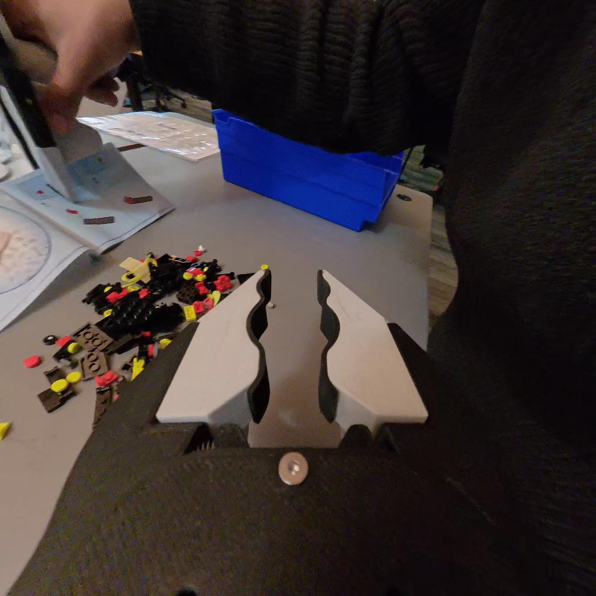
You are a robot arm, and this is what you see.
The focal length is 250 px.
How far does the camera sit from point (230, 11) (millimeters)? Close to 195 millimeters.
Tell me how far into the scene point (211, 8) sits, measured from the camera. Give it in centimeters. 19 centimeters or so.
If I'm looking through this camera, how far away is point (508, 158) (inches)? Around 5 inches.
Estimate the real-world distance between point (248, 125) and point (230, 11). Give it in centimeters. Around 17 centimeters, point to point.
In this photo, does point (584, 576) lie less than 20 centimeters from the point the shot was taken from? yep
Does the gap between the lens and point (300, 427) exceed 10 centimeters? yep
